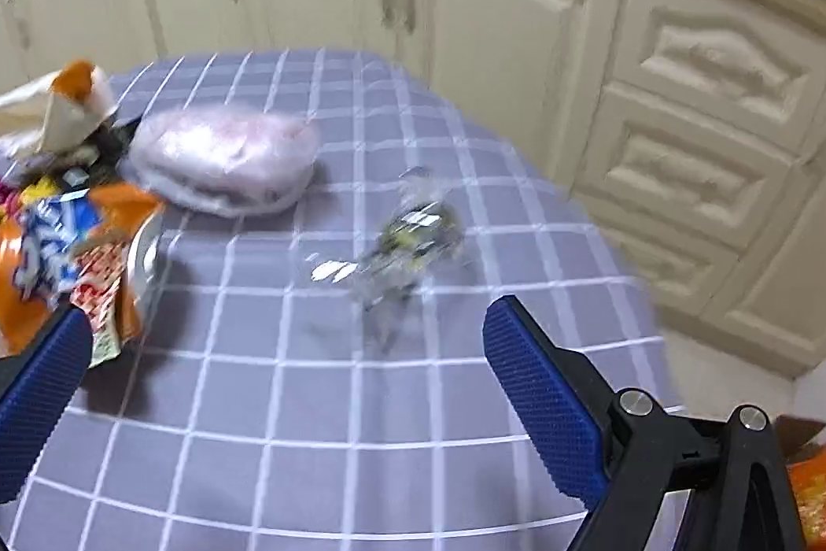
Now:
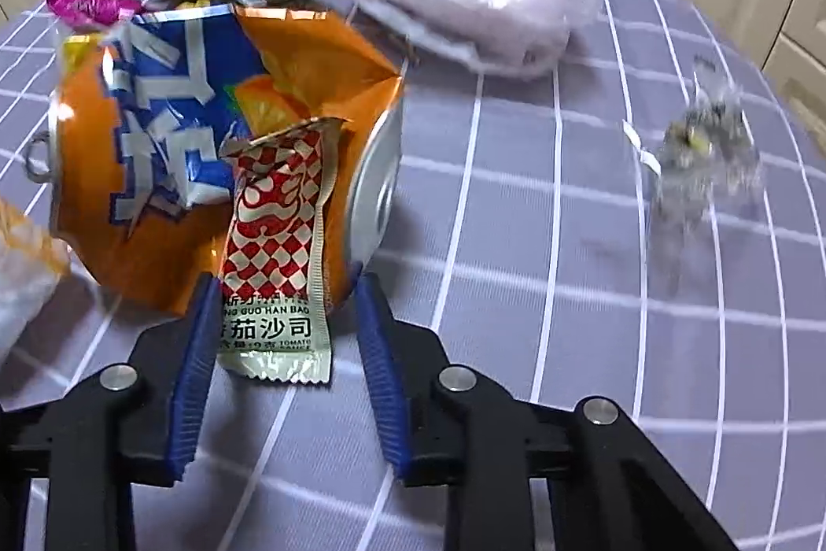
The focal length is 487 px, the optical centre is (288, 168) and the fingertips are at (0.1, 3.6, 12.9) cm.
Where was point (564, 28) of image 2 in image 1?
[297, 170]
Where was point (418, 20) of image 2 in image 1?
[188, 184]
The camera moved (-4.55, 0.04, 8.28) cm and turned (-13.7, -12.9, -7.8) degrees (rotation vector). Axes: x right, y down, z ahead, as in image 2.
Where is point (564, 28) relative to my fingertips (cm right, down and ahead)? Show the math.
In image 1: (297, 170)
Lens distortion: too large to triangulate
Estimated depth ≈ 16.1 cm
Right of the camera ≈ 10.7 cm
Down from the camera ≈ -5.4 cm
From the fingertips = (right, down, depth) − fingertips = (10.7, -5.4, 16.1) − (0.1, 3.6, 12.9) = (10.6, -9.0, 3.2) cm
Between the fingers? no
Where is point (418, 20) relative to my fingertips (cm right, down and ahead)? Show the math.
In image 1: (188, 184)
Lens distortion: too large to triangulate
Estimated depth ≈ 18.4 cm
Right of the camera ≈ 5.2 cm
Down from the camera ≈ -5.9 cm
From the fingertips = (right, down, depth) − fingertips = (5.2, -5.9, 18.4) − (0.1, 3.6, 12.9) = (5.1, -9.5, 5.5) cm
Between the fingers? no
